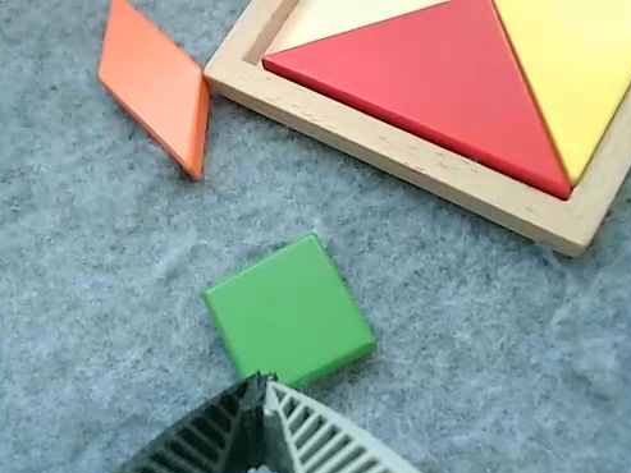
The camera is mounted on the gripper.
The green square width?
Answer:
A gripper closing on the green square needs an opening of about 3.5 cm.
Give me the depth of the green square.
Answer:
The green square appears at a camera distance of 15.1 cm.
